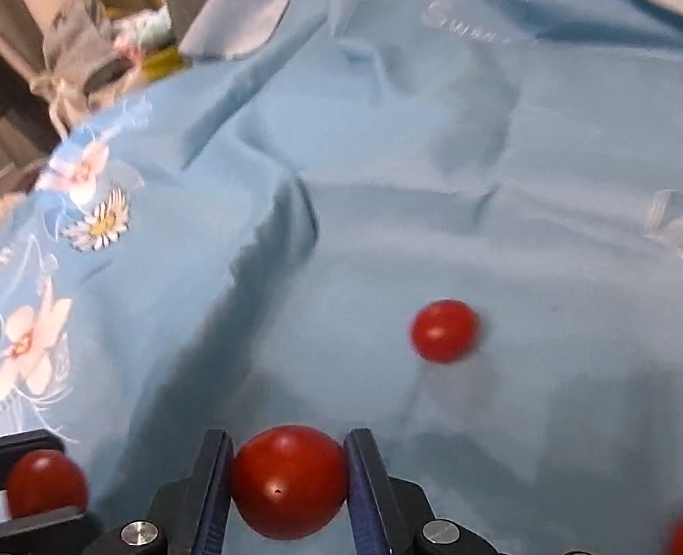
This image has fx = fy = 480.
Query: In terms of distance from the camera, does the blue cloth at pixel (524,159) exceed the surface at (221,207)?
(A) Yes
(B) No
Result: (B)
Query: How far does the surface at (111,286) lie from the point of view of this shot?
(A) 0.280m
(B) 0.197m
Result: (A)
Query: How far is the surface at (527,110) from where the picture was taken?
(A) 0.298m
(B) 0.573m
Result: (A)
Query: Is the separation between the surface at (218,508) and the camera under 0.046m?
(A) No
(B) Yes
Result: (A)
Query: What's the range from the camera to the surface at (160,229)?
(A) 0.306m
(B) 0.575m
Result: (A)
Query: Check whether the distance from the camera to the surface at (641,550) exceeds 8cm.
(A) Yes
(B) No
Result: (A)
